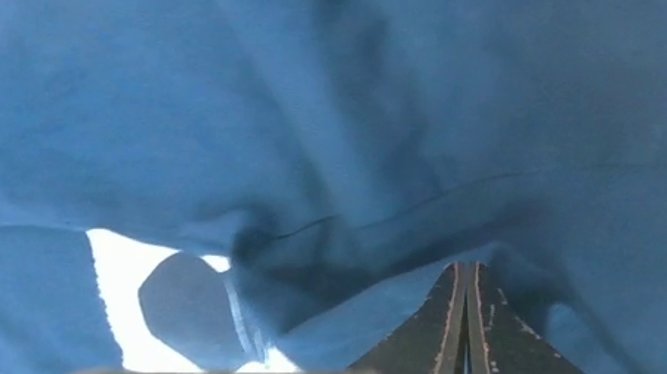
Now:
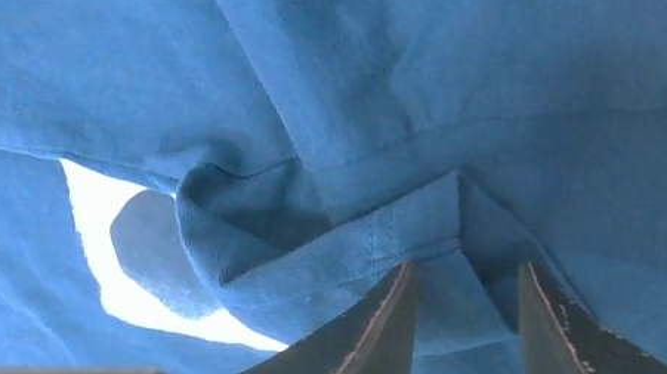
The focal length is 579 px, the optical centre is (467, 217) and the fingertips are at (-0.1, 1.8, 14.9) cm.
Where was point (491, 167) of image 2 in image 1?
[511, 217]
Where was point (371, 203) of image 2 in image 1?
[408, 253]
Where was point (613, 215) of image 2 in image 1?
[617, 248]
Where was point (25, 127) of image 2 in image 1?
[57, 202]
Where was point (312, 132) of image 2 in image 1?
[357, 194]
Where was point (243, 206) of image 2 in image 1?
[285, 262]
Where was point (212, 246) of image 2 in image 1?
[264, 300]
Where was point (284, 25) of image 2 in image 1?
[335, 107]
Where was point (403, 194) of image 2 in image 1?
[435, 243]
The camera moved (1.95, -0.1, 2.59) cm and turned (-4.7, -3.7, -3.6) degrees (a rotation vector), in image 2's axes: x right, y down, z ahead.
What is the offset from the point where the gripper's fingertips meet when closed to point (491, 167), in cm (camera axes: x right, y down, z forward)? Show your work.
Match in image 1: (511, 217)
Lens distortion: small
With the camera's turn undone = (511, 217) rotated by (4.7, 3.7, 3.6) degrees = (550, 173)
Shift in x = 550 - 491 = 59 px
Pixels from centre = 550 - 467 = 83 px
Depth = (focal length * move right - pixels from centre * move ahead) / shift = (579 * 1.95 - 83 * 2.59) / 59 = (1129.05 - 214.97) / 59 = 914.08 / 59 = 15.5 cm
Right of the camera = (x - centre x) * depth / focal length = (491 - 467) * 15.5 / 579 = 0.6 cm
Down from the camera = (y - centre y) * depth / focal length = (167 - 217) * 15.5 / 579 = -1.3 cm
Offset = (right, down, depth) - fingertips = (0.6, -1.3, 15.5) - (-0.1, 1.8, 14.9) = (0.7, -3.1, 0.6) cm
Would the fingertips close on that exact spot? no
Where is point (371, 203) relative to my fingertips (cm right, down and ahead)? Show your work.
Match in image 1: (408, 253)
Lens distortion: small
With the camera's turn undone = (408, 253) rotated by (4.7, 3.7, 3.6) degrees = (445, 203)
Shift in x = 445 - 371 = 74 px
Pixels from centre = 445 - 467 = -22 px
Depth = (focal length * move right - pixels from centre * move ahead) / shift = (579 * 1.95 - (-22) * 2.59) / 74 = (1129.05 - (-56.98)) / 74 = 1186.03 / 74 = 16.0 cm
Right of the camera = (x - centre x) * depth / focal length = (371 - 467) * 16.0 / 579 = -2.7 cm
Down from the camera = (y - centre y) * depth / focal length = (203 - 217) * 16.0 / 579 = -0.4 cm
Offset = (right, down, depth) - fingertips = (-2.7, -0.4, 16.0) - (-0.1, 1.8, 14.9) = (-2.6, -2.2, 1.1) cm
Would the fingertips close on that exact spot? no
